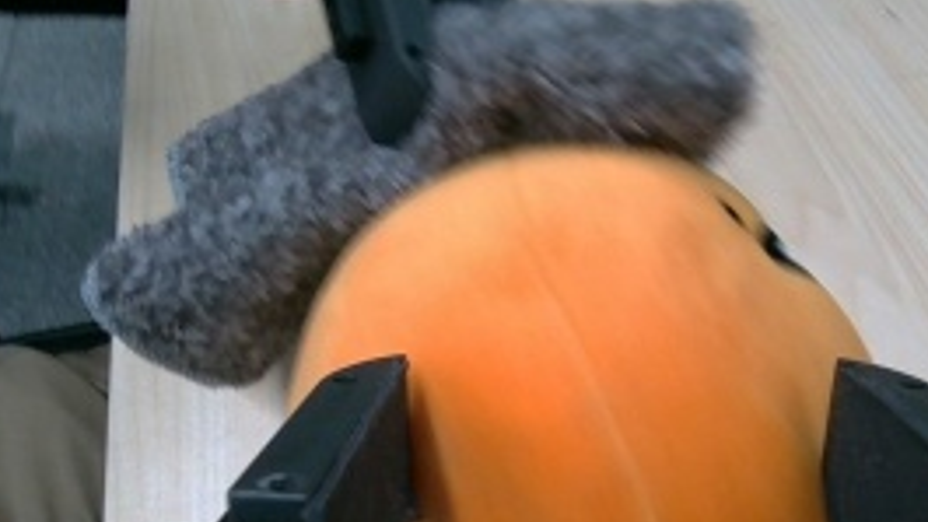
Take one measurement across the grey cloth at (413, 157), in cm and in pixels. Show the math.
Actual size ≈ 14.0 cm
Edges: (93, 314), (728, 4)
Size in pixels = √((728 − 93)² + (314 − 4)²) = 707 px
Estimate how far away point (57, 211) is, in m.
1.178
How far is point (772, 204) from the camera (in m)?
0.284
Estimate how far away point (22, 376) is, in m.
0.320
